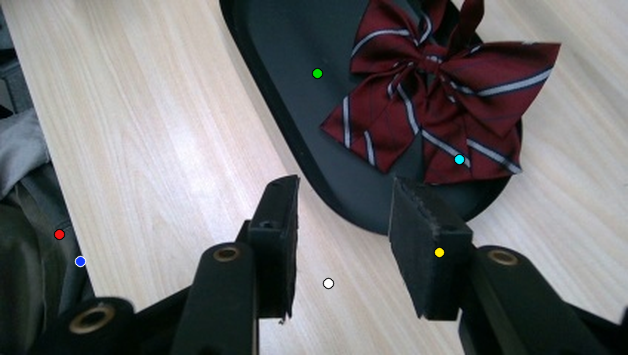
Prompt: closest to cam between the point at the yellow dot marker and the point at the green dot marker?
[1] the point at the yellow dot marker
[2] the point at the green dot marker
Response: 1

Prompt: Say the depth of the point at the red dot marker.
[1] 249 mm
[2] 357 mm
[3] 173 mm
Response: 2

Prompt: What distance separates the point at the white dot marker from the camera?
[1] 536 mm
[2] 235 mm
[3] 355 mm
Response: 2

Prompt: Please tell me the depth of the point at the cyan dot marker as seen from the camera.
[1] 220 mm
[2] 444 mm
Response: 1

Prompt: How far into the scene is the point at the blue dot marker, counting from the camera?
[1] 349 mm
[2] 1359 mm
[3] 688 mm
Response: 1

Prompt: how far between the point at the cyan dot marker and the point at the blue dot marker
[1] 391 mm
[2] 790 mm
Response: 1

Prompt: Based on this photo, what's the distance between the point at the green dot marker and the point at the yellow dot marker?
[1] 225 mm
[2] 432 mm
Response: 1

